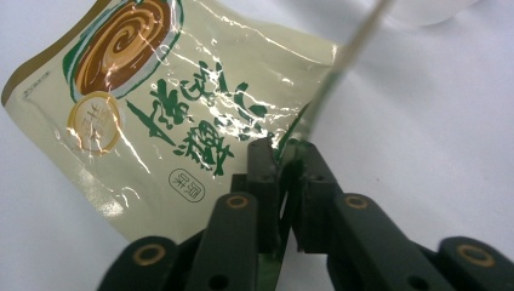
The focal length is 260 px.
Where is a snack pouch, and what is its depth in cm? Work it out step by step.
Location: (172, 81)
Edges: (76, 183), (241, 18)
Size in pixels = √((241 - 76)² + (183 - 18)²) = 233 px
Actual size ≈ 11.2 cm
Distance = focal length · actual size / size in pixels = 260 · 11.2 / 233 = 12.5 cm
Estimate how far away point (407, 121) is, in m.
0.124
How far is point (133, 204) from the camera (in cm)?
11.8
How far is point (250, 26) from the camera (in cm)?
12.9
